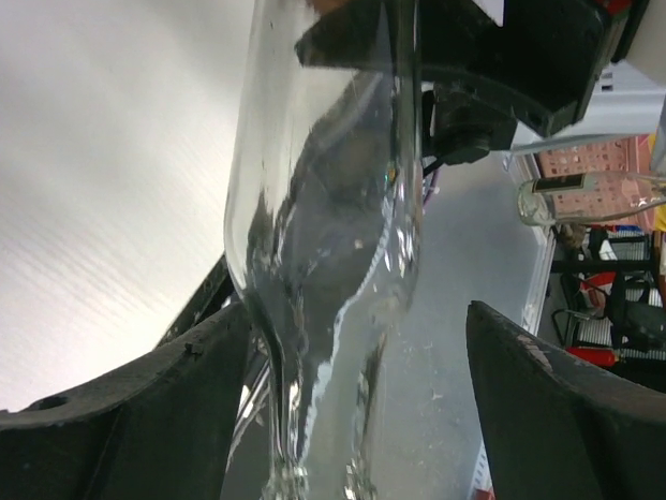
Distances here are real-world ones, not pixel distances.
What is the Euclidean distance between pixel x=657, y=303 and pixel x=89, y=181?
163.6 inches
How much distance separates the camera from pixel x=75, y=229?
10.4 inches
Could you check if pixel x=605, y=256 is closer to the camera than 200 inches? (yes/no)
yes
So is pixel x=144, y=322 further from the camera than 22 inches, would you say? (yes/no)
no
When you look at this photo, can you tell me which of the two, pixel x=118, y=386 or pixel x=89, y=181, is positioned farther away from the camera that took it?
pixel x=89, y=181
